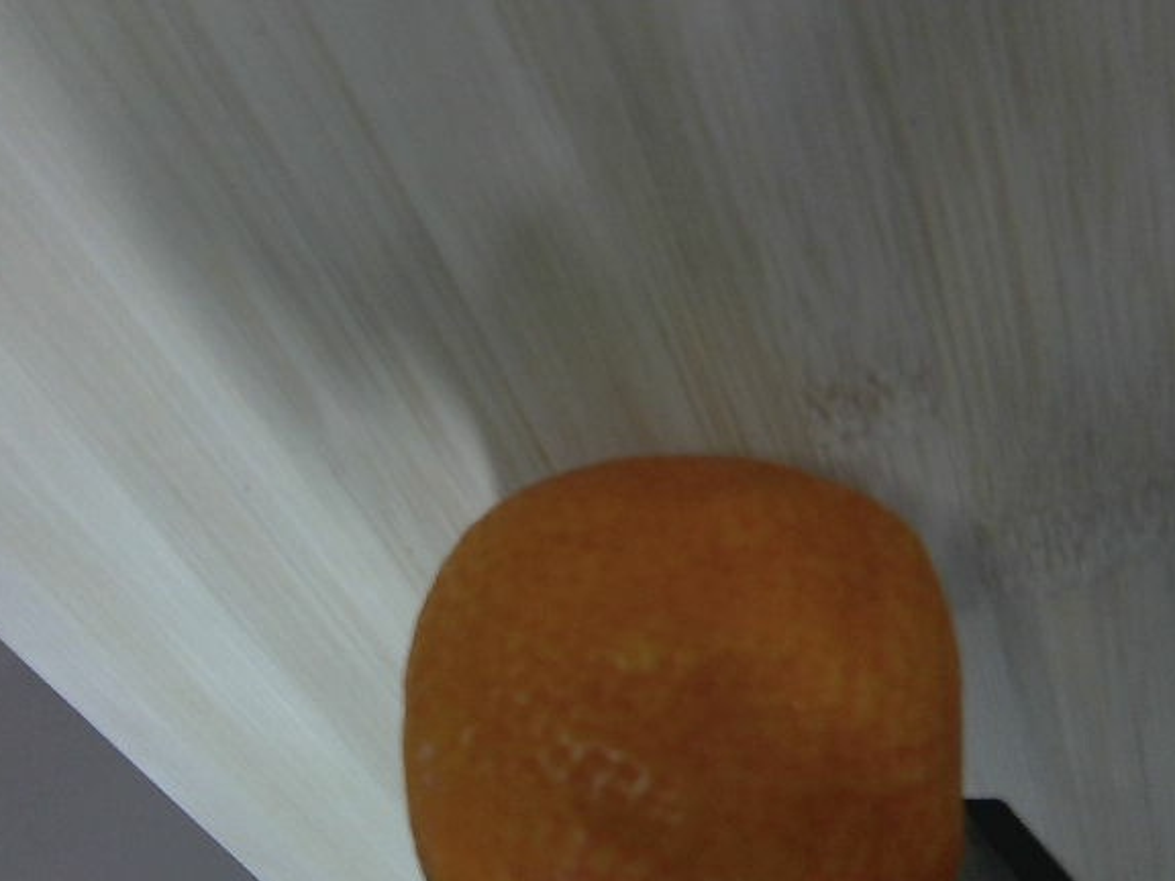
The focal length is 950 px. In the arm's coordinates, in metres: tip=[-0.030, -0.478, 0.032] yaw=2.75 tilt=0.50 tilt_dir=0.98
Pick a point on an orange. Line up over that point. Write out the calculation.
Orange: pixel (686, 704)
Spot straight below the gripper: (691, 705)
Offset right in the image ~ 0.000 m
Offset up in the image ~ 0.050 m
Image right, in the arm's axes = (cos(yaw), sin(yaw)) = (cos(2.75), sin(2.75)) = (-0.924, 0.382)
Image up, in the arm's axes = (-sin(yaw), cos(yaw)) = (-0.382, -0.924)
Move = offset right * image right + offset up * image up = 0.000 * (-0.924, 0.382) + 0.050 * (-0.382, -0.924) = (-0.019, -0.046) m
New position = tip + move = (-0.030, -0.478) + (-0.019, -0.046) = (-0.049, -0.524) m
Length of the move = sqrt((-0.019)**2 + (-0.046)**2) = 0.050 m
Lined up to begin with (within 0.02 m)? 0.050 >= 0.02, so no
